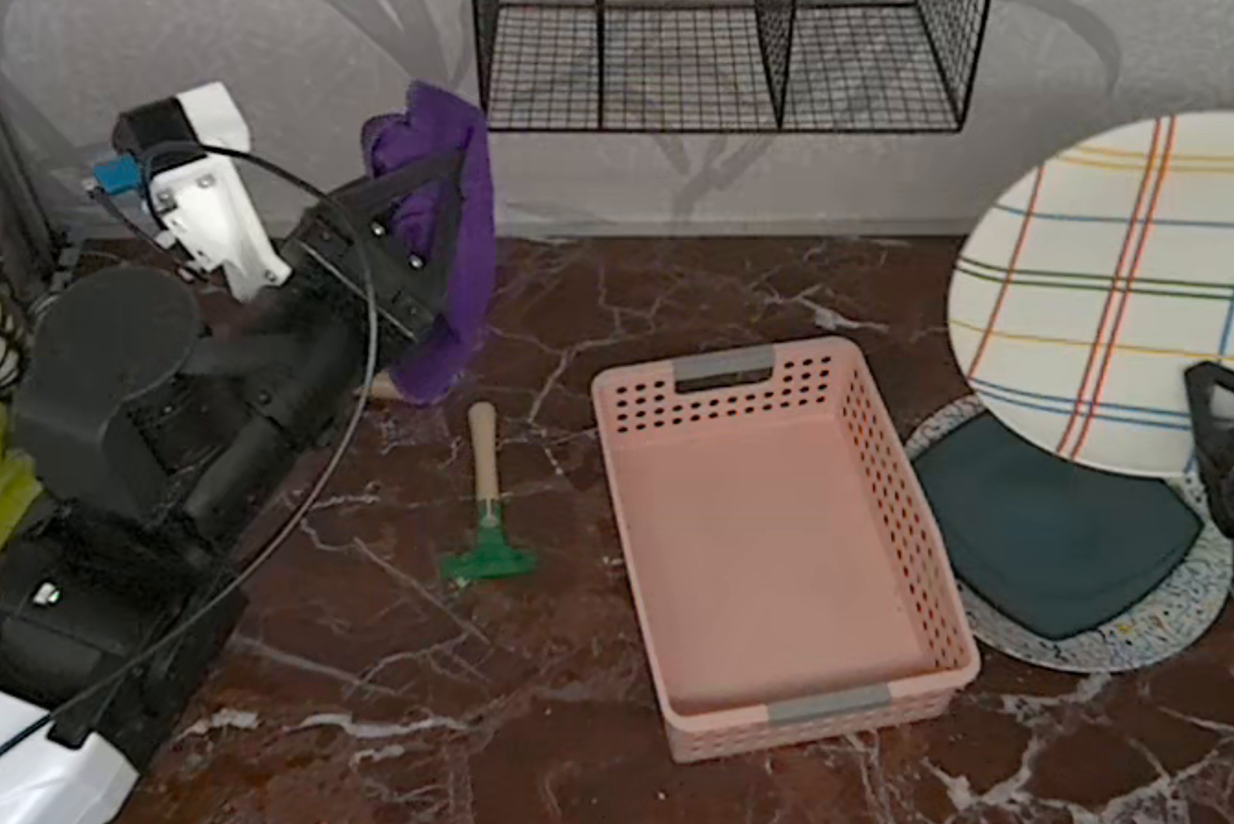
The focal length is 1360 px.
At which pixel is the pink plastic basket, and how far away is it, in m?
(781, 529), 1.022 m
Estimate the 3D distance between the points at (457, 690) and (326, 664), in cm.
9.5
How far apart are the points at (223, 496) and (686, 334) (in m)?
0.675
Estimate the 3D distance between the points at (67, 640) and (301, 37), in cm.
73.4
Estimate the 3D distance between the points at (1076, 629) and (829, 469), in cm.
21.9
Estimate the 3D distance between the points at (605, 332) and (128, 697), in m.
0.724
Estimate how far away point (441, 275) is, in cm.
58.3
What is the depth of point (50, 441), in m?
0.446
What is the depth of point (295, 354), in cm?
53.9
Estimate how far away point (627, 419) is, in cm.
105.6
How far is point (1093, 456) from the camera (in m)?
0.708
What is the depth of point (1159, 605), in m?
0.984
